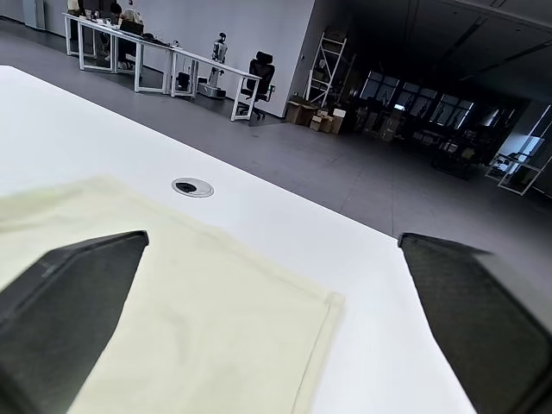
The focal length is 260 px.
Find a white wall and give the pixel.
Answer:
(233, 27)

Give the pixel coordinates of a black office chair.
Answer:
(261, 73)

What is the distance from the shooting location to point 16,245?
8.44 inches

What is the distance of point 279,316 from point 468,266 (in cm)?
18.5

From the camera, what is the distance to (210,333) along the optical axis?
0.198 m

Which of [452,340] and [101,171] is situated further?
[101,171]

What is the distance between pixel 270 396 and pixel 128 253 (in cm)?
14.2

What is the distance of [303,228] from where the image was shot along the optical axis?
0.374 metres

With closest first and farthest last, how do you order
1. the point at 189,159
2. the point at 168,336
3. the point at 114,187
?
the point at 168,336 → the point at 114,187 → the point at 189,159

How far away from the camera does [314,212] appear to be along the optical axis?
42.5 cm

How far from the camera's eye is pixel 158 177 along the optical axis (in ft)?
1.255

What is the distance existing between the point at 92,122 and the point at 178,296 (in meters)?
0.449

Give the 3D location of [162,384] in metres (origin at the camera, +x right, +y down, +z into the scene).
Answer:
(-0.069, 0.099, 0.160)

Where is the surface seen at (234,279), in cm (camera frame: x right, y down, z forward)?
(-4.0, 5.5, 25.2)

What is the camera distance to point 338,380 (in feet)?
0.634

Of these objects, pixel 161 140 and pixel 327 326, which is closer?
pixel 327 326

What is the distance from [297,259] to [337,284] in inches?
2.06

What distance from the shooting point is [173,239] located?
0.276m

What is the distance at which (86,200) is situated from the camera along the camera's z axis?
0.291m
